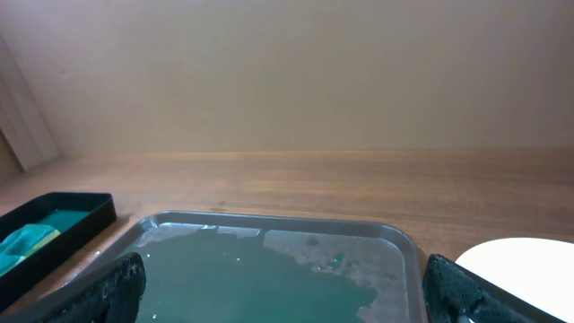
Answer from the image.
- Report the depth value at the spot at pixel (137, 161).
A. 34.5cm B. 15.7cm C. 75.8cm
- C
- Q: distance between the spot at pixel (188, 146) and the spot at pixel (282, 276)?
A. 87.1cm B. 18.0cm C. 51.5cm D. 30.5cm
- C
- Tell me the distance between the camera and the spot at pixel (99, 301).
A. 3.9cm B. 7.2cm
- B
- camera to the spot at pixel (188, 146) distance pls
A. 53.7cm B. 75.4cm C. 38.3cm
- B
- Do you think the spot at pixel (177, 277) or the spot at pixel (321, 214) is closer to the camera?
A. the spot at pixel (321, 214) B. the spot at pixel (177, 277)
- B
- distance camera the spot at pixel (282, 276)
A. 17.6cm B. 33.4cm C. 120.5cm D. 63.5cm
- B
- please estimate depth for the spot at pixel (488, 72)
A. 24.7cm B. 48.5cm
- B
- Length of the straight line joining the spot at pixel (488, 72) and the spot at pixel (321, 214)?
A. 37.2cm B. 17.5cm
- A
